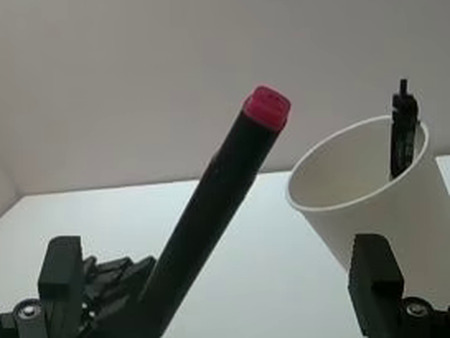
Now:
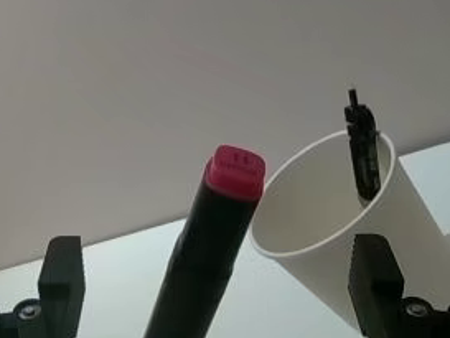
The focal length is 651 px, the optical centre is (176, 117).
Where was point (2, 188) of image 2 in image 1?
[72, 118]
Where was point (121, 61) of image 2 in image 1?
[202, 20]
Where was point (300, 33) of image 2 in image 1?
[372, 23]
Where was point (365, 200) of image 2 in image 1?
[392, 176]
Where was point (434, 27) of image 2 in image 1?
out of view
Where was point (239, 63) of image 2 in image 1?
[311, 41]
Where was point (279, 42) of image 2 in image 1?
[351, 27]
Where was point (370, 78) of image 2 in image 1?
[429, 77]
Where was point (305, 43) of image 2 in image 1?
[375, 33]
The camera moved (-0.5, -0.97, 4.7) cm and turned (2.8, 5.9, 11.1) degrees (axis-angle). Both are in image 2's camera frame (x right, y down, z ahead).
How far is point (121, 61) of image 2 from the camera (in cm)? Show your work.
Match in image 1: (202, 20)
Lens distortion: small
With the camera's turn undone = (202, 20) rotated by (-2.8, -5.9, -11.1) degrees = (119, 55)
Parallax in y = 55 - 61 = -6 px, too small to triangulate
Depth by eye ~ 56.7 cm
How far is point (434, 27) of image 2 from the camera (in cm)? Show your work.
Match in image 1: out of view, so can't triangulate
Depth by eye ~ 43.0 cm
